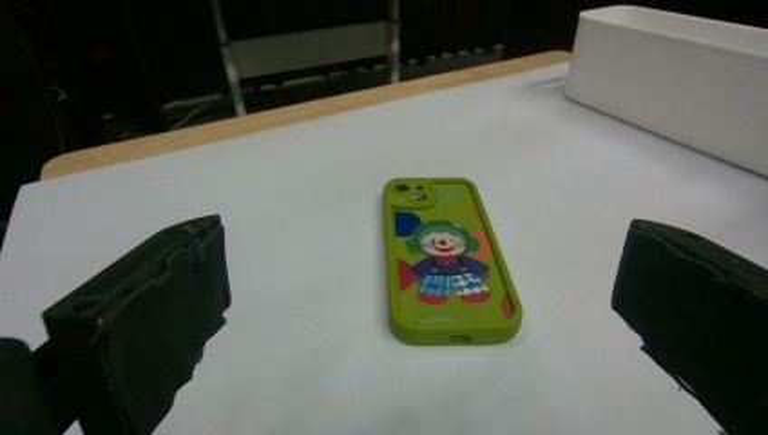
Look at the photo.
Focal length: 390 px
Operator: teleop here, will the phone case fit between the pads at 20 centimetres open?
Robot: Yes
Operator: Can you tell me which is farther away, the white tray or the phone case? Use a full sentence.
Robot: Of the pair the white tray and the phone case, the one farther out is the white tray.
